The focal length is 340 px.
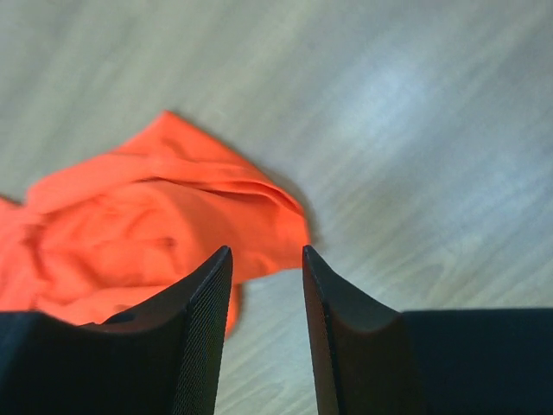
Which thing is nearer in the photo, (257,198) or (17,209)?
(257,198)

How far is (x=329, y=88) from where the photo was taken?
0.736 ft

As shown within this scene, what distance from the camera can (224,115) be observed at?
249 mm

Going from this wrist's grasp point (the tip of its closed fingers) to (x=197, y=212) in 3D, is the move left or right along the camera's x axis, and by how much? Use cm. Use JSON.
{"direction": "left", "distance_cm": 4.9}

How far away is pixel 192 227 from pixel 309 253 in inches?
4.35

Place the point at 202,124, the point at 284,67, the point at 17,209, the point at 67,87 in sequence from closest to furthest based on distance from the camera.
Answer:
the point at 284,67 < the point at 202,124 < the point at 67,87 < the point at 17,209

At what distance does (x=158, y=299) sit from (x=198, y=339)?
1.5 cm

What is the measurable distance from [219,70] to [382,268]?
181 millimetres

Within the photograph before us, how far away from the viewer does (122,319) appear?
7.4 cm

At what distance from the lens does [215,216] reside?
23.2 centimetres

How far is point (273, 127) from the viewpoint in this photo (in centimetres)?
23.9

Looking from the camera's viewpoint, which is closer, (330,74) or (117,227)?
(330,74)

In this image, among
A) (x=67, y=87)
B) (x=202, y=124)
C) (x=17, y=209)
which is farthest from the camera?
(x=17, y=209)

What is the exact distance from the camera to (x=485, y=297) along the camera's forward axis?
0.214m

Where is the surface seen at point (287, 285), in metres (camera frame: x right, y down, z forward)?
(0.006, 0.057, 0.253)

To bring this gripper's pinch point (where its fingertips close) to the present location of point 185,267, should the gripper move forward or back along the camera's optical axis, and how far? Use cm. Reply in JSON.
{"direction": "forward", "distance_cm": 7.4}

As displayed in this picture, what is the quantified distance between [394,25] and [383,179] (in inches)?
3.75

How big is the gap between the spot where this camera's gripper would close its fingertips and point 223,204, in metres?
0.095

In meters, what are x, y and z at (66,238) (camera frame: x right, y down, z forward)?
(-0.173, 0.024, 0.275)

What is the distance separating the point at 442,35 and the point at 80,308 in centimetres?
30.8

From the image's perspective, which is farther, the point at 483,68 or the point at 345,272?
the point at 345,272

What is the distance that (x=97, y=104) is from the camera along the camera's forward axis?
0.925 ft

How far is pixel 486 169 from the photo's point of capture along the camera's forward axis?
0.669ft

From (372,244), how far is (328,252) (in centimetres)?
3.1

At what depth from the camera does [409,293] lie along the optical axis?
228 mm

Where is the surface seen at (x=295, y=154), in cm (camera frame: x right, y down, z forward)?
(1.1, -3.8, 23.7)

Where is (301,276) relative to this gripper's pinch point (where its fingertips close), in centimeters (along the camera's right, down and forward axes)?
(2.3, 2.9, 10.0)
